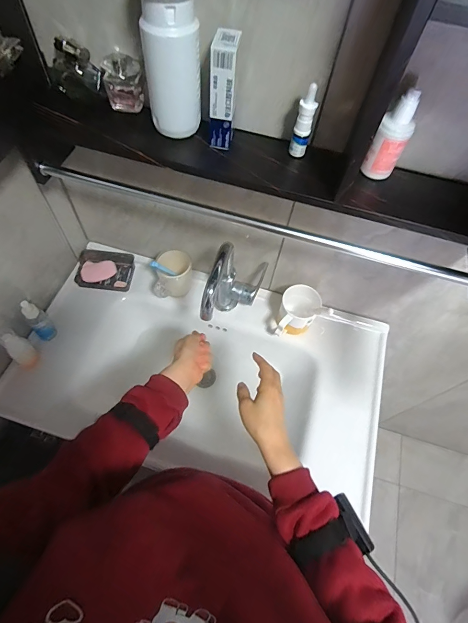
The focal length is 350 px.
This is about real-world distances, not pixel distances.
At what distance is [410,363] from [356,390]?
0.307 m

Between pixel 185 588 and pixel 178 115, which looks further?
pixel 178 115

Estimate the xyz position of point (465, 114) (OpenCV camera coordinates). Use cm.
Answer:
(29.3, -25.0, 44.4)

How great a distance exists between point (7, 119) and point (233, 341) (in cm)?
61.1

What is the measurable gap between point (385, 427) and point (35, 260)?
53.55 inches

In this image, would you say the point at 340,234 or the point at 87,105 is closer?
the point at 87,105

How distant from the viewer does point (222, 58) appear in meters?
0.407

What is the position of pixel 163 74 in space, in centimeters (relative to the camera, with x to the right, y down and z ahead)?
(-9.0, -30.2, 44.2)

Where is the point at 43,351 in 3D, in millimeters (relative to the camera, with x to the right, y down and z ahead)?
(-419, 88, 761)

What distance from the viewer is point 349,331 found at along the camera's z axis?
830 mm

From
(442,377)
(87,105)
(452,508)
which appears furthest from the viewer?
(452,508)

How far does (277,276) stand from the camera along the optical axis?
833 mm

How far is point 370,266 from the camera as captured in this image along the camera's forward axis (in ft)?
2.349

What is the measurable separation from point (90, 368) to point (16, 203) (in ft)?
1.246

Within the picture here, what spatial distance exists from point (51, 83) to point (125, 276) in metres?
0.433

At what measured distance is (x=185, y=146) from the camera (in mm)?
522

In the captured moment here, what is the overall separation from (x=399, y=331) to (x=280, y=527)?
618mm

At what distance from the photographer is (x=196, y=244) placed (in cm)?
81.0

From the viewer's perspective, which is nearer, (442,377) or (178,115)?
(178,115)

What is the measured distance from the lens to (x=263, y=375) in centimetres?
53.6

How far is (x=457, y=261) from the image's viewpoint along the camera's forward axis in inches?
25.45

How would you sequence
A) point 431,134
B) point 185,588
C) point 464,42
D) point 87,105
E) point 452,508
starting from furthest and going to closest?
point 452,508
point 87,105
point 431,134
point 464,42
point 185,588

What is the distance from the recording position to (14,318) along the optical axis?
68.5cm
